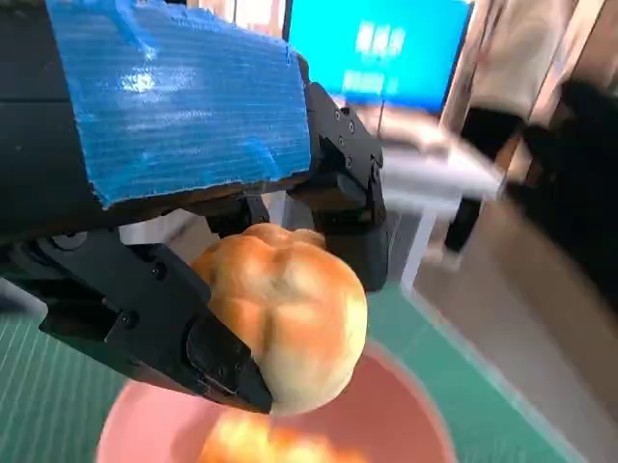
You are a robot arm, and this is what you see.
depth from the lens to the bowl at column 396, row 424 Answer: 269 mm
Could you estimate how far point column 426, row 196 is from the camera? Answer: 1032 mm
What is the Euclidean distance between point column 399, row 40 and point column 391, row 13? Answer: 75 mm
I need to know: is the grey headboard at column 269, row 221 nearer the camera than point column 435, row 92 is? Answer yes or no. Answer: Not found
